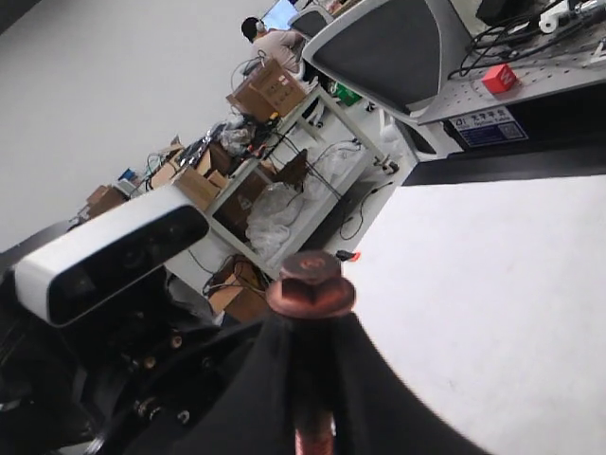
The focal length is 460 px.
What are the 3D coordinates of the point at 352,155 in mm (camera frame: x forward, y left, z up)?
(2622, -274, 291)

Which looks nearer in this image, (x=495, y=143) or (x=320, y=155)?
(x=495, y=143)

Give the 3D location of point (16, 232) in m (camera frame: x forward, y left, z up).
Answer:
(3.682, 2.260, -0.199)

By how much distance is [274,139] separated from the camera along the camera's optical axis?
242.6cm

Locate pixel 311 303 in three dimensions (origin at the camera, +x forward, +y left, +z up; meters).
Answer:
(0.097, -0.001, -0.020)

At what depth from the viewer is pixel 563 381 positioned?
0.39 metres

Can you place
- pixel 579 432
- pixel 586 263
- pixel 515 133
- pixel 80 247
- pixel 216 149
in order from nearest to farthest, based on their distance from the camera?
pixel 80 247
pixel 579 432
pixel 586 263
pixel 515 133
pixel 216 149

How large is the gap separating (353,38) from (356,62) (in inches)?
3.75

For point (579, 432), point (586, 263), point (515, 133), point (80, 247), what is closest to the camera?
point (80, 247)

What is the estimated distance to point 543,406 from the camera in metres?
0.38

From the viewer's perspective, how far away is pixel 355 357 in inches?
3.62

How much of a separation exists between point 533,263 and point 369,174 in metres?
2.31

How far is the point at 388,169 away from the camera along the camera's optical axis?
259.7 cm

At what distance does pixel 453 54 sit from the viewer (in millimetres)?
1139

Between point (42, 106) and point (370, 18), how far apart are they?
3387 millimetres

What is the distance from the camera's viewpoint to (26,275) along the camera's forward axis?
0.18 meters

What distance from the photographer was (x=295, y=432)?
105 millimetres

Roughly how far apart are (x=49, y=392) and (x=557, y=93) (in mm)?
633

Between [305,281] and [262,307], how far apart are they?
93.00 inches

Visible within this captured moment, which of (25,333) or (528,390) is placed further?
(528,390)

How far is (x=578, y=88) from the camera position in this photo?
1.898 ft

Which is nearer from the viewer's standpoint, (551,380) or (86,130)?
(551,380)

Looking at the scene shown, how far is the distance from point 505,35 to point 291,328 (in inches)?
31.67
